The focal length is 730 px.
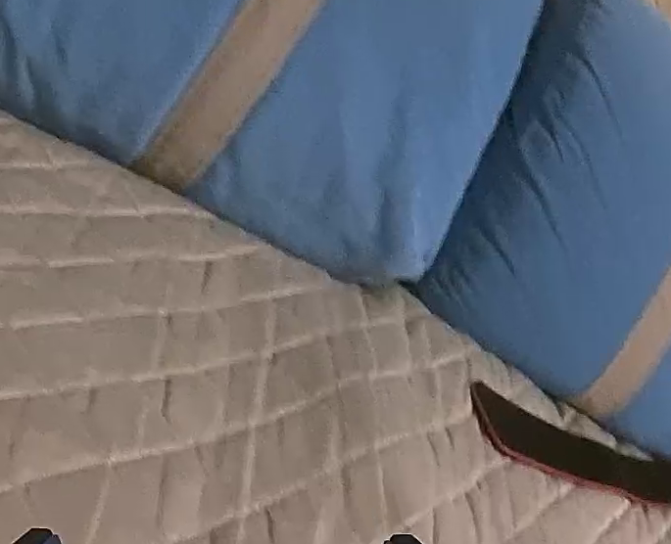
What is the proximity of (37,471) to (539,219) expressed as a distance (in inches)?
16.25

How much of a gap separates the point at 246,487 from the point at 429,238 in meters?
0.271

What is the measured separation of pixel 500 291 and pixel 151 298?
0.926 ft

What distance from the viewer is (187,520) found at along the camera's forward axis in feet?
0.943

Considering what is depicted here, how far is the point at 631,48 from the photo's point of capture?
1.758ft

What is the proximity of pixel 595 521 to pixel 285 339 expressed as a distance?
278 millimetres

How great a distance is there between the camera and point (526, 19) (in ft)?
1.777

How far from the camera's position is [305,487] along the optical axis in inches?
13.41

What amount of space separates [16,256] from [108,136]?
13.8cm

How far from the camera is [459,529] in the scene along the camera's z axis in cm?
39.1

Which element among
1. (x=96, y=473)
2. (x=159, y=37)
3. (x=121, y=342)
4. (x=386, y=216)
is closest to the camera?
(x=96, y=473)

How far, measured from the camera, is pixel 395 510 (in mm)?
357

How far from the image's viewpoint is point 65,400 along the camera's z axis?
0.992 feet

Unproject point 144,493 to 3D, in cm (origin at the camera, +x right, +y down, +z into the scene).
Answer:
(-7.8, 9.1, 28.5)

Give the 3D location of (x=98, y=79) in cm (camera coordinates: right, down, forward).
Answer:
(-14.7, -12.7, 44.2)

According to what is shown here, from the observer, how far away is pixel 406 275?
21.31 inches

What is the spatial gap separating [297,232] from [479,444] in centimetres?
19.4

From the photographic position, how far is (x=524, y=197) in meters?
0.545

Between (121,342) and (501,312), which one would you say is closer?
(121,342)

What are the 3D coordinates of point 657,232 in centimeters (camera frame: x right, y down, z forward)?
(26.6, -3.9, 56.1)

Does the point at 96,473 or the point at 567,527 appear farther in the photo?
the point at 567,527

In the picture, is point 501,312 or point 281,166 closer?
point 281,166

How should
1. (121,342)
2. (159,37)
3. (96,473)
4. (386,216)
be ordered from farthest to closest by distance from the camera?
(386,216) > (159,37) > (121,342) > (96,473)
